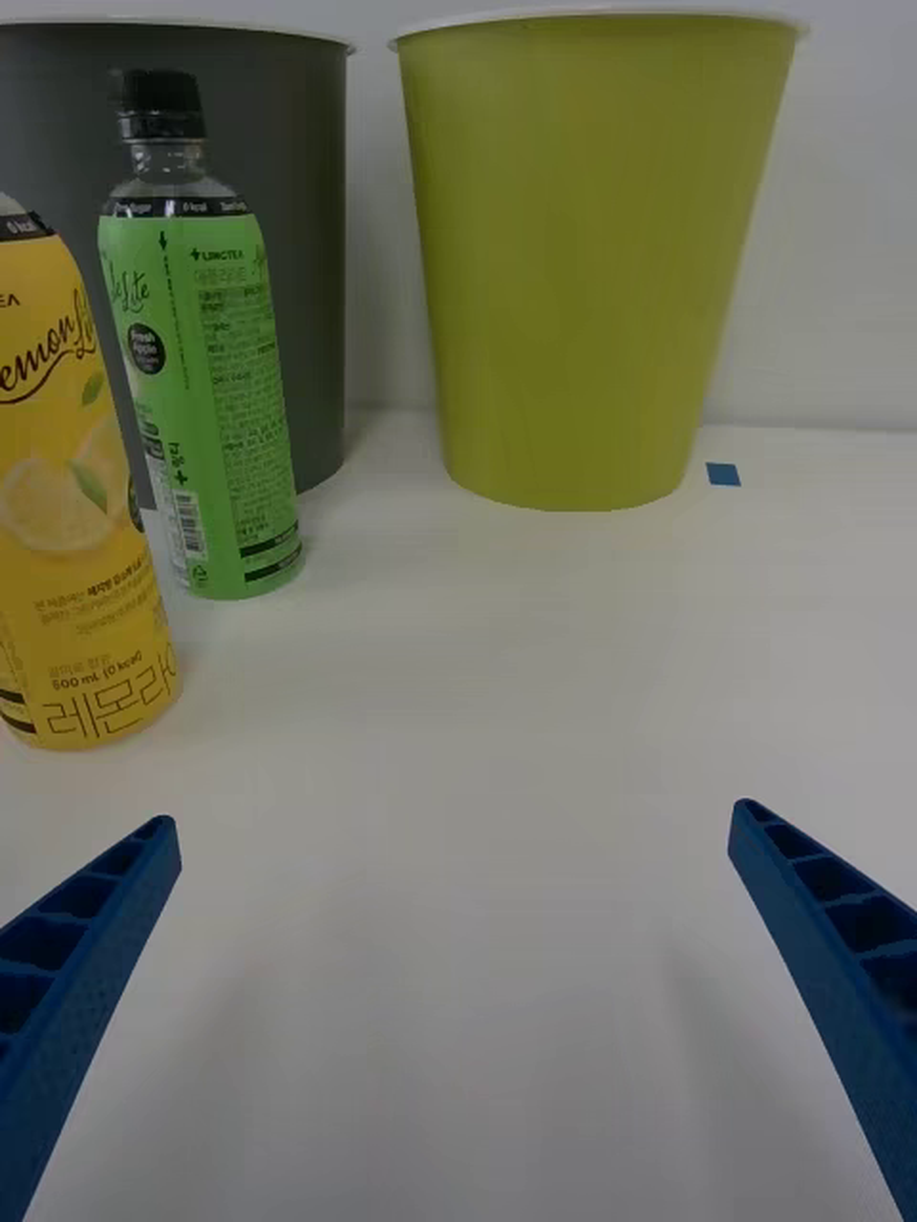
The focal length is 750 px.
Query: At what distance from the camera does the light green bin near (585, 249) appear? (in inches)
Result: 13.9 inches
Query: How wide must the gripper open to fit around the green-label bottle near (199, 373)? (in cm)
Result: 6.2 centimeters
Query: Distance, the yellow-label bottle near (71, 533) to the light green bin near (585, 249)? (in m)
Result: 0.263 meters
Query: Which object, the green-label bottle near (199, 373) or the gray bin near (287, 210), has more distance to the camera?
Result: the gray bin
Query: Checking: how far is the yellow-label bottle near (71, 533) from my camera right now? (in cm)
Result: 22.7 centimeters
